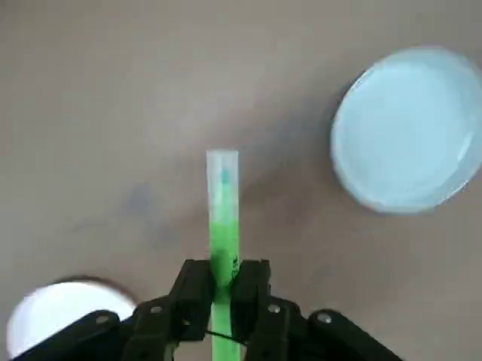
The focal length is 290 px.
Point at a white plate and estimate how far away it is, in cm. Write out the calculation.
Pixel: (407, 129)
Opposite edges: (406, 50), (406, 212)
Span in the image = 212 - 50 = 162 px
True span: about 18.7 cm
Depth = focal length * true span / span in the image = 290 * 18.7 / 162 = 33.5 cm
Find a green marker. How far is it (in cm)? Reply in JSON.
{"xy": [227, 241], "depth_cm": 13.3}
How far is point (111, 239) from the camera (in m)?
0.371
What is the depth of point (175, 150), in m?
0.350
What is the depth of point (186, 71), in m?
0.332
